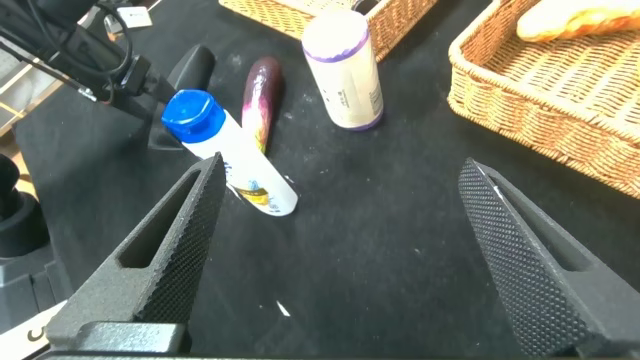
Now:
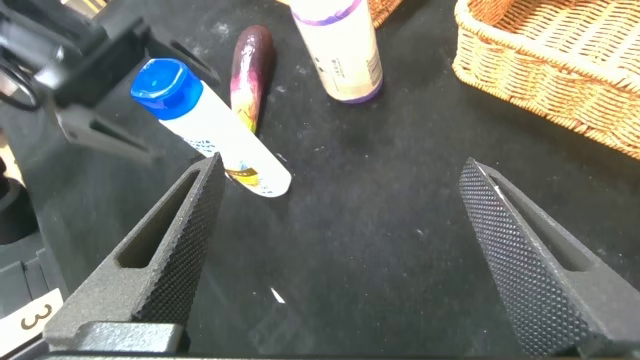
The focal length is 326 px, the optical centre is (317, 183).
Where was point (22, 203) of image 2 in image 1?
[35, 217]
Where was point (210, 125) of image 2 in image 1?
[230, 148]
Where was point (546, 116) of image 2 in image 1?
[531, 147]
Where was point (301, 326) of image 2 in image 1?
[305, 338]
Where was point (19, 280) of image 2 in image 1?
[27, 292]
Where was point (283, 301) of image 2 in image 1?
[288, 314]
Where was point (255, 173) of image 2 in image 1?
[265, 193]
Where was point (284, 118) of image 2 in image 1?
[291, 142]
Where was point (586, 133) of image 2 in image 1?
[567, 163]
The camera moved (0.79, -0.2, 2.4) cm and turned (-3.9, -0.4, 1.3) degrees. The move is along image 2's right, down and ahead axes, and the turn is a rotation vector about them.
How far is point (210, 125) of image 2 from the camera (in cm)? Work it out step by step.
Match in image 1: (230, 148)
Lens distortion: small
Without the rotation = (230, 148) rotated by (3.9, 0.4, -1.3) degrees = (231, 127)
Disparity in x = 231 - 210 = 21 px
Pixels from centre = 231 - 317 = -86 px
Depth = (focal length × move right - pixels from centre × move ahead) / disparity = (326 × 0.79 - (-86) × 2.4) / 21 = (257.54 - (-206.4)) / 21 = 463.94 / 21 = 22.1 cm
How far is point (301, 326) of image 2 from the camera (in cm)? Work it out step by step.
Match in image 1: (305, 338)
Lens distortion: small
Without the rotation = (305, 338) rotated by (3.9, 0.4, -1.3) degrees = (311, 312)
Disparity in y = 312 - 326 = -14 px
Pixels from centre = 312 - 183 = 129 px
Depth = (focal length × move down - pixels from centre × move ahead) / disparity = (326 × (-0.2) - 129 × 2.4) / (-14) = (-65.2 - 309.6) / (-14) = -374.8 / (-14) = 26.8 cm
